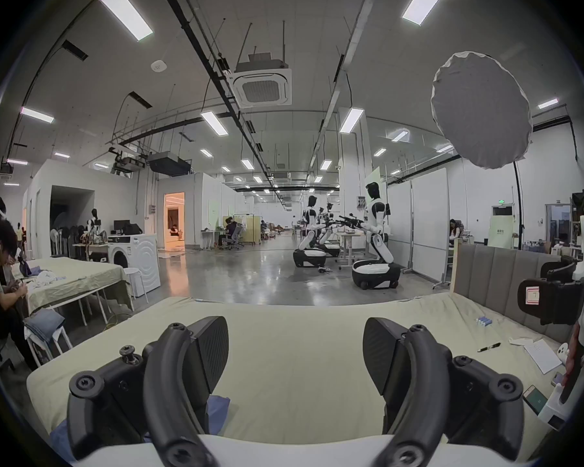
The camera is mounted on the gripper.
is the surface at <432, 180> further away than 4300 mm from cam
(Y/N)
N.
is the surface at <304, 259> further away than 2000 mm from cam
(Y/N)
Y.
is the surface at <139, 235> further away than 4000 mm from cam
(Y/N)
N.
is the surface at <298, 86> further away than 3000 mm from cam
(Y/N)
Y.
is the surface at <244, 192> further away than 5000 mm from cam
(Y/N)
Y.
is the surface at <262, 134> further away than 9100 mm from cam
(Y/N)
N.
